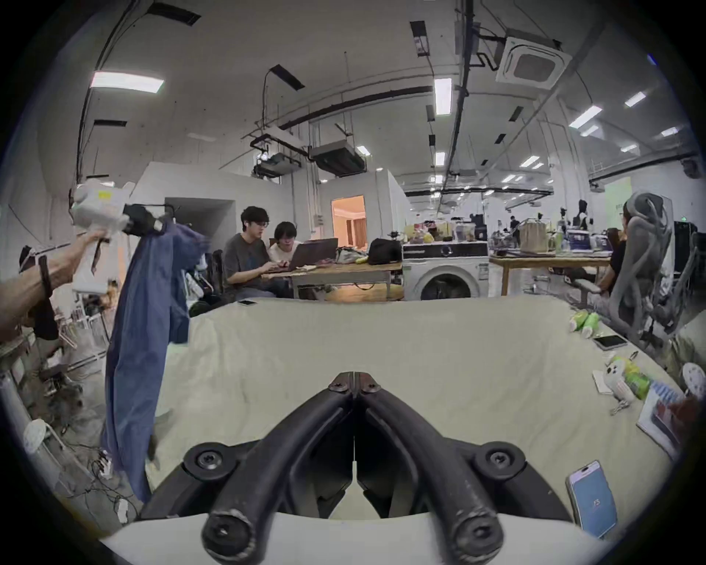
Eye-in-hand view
Please tell me whether the spot at pixel (x=453, y=145) or the spot at pixel (x=483, y=277) is farther from the camera.
Answer: The spot at pixel (x=453, y=145)
How far does the spot at pixel (x=399, y=123) lie from the point of view of this shot? Use metres.
Answer: 5.75 m
Estimate the distance from the camera to the spot at pixel (x=488, y=218). Use metres.
Answer: 6.79 m
Quick check: how far is the spot at pixel (x=448, y=263) from the spot at pixel (x=488, y=218)? Use metres.
Answer: 7.63 m
Please tell me the depth of the spot at pixel (x=448, y=263) as seen from the camera. Use metres.
Answer: 1.24 m
distance from camera to the spot at pixel (x=282, y=398)? Use metres.
Answer: 0.39 m
Now find how far the spot at pixel (x=272, y=133) is from the spot at pixel (x=282, y=398). Use metres.
Answer: 4.61 m
How far back from the lens is the spot at pixel (x=272, y=133)? Use metres.
Answer: 3.32 m
